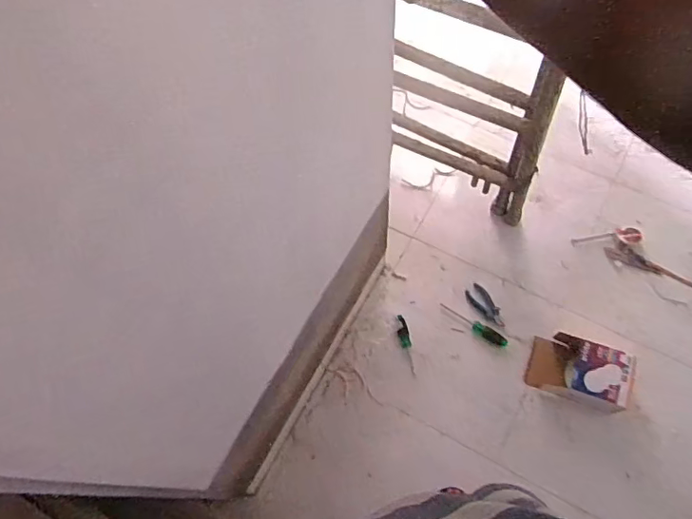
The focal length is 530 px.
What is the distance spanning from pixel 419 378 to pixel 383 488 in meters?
0.35

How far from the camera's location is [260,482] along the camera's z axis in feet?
5.08

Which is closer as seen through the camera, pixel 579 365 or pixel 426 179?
pixel 579 365

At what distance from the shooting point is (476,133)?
228.9 cm

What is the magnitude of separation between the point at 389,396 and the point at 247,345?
78.9 centimetres

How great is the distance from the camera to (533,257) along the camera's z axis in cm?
200.6

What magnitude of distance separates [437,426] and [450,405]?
0.08m

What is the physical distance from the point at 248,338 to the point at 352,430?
0.75 metres

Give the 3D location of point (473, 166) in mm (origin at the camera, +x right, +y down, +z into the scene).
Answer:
(420, -305, 1740)

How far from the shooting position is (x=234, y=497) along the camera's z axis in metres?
1.42

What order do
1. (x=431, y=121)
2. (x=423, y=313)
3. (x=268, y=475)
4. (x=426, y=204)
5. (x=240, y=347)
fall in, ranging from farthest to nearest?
(x=431, y=121) → (x=426, y=204) → (x=423, y=313) → (x=268, y=475) → (x=240, y=347)

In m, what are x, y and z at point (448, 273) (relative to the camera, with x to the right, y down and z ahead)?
(0.363, 0.049, 1.881)

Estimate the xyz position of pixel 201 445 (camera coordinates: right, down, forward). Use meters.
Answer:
(-0.257, 0.330, 0.956)

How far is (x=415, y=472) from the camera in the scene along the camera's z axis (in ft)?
5.14

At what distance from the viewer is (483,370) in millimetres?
1706

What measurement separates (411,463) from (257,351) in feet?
2.54

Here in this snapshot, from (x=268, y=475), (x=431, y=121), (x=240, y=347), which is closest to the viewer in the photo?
(x=240, y=347)

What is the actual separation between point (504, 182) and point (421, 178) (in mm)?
432

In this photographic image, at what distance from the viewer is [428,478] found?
1.56 m

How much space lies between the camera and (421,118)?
90.40 inches

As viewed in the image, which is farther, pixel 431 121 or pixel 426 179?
pixel 431 121

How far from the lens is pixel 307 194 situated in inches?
35.98

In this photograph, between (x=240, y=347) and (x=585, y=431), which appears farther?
(x=585, y=431)
